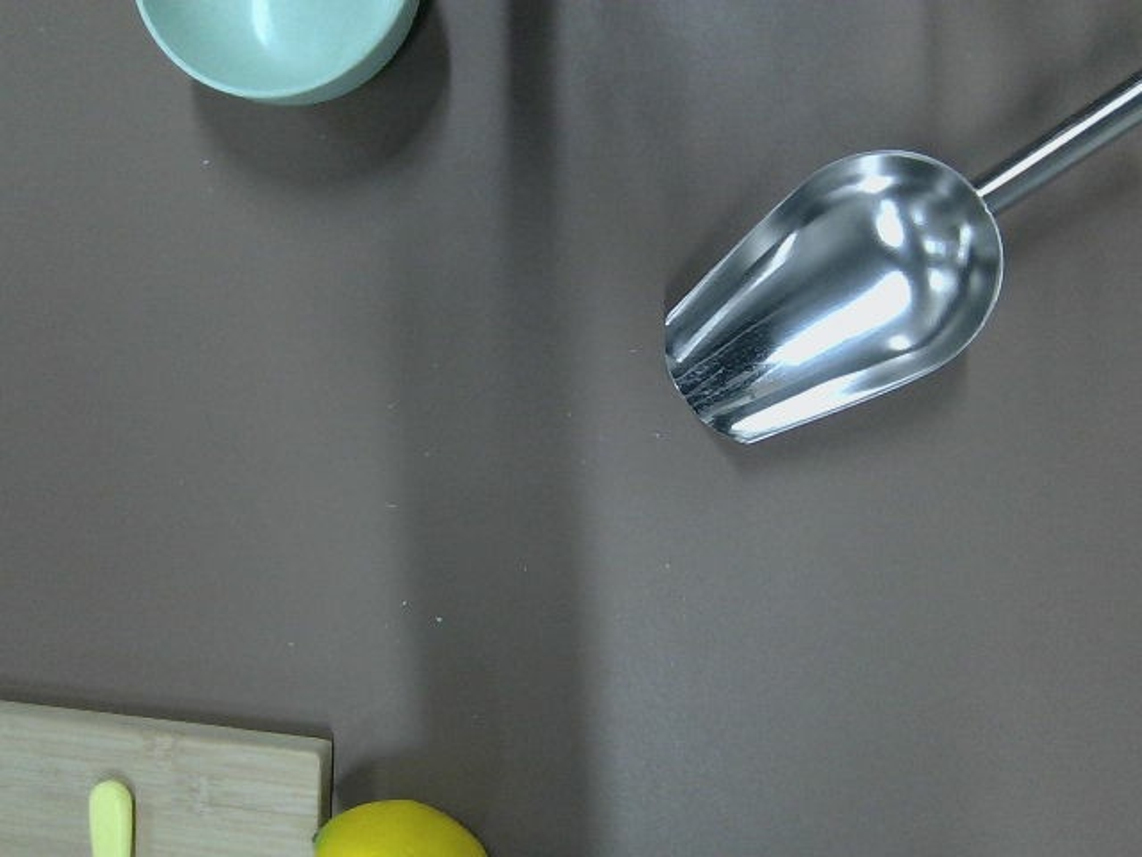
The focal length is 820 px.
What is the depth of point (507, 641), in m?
0.41
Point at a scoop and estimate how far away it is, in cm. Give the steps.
Position in the image: (866, 281)
Edge pixels: (875, 153), (959, 352)
Span in pixels = sqrt((959 - 875)**2 + (352 - 153)**2) = 216 px
Actual span ~ 9.1 cm
Distance from the camera = focal length * actual span / span in pixels = 820 * 9.1 / 216 = 34.5 cm
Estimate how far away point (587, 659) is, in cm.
40.7
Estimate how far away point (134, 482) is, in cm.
43.3
